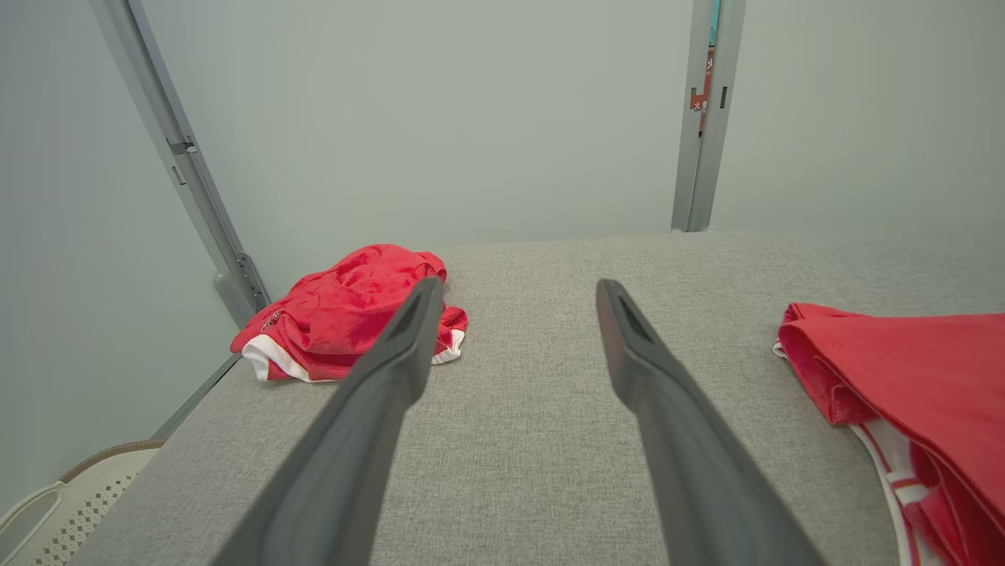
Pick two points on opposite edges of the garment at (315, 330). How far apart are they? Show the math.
Real span ~ 17.2 cm
Opposite edges: (263, 380), (403, 248)
Span in pixels = sqrt((403 - 263)**2 + (380 - 248)**2) = 192 px
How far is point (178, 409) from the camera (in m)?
0.67
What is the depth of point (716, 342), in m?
0.28
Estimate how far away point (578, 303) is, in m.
0.35
